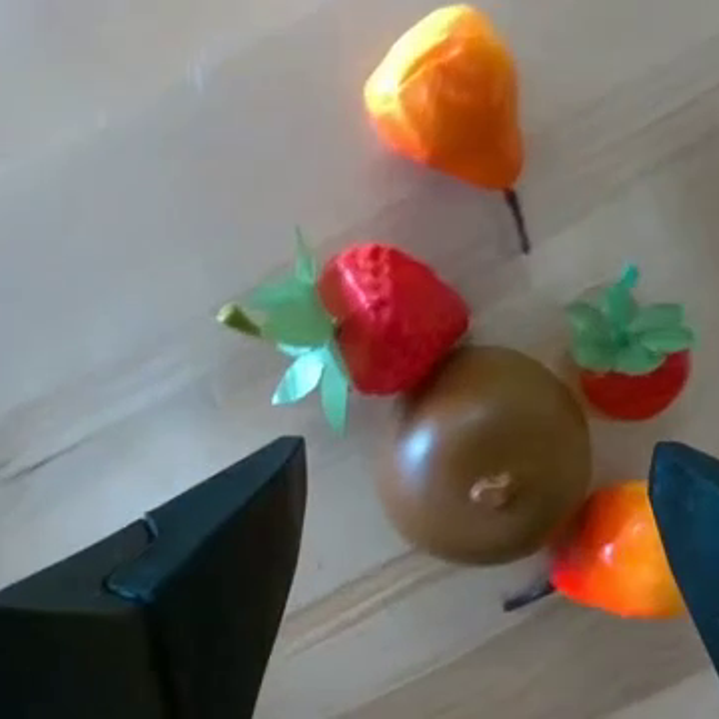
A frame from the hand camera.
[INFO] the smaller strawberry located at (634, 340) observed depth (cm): 14.3
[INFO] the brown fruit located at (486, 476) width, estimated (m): 0.043
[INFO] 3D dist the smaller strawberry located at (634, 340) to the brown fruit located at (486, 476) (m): 0.046
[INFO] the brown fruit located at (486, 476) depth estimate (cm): 13.0
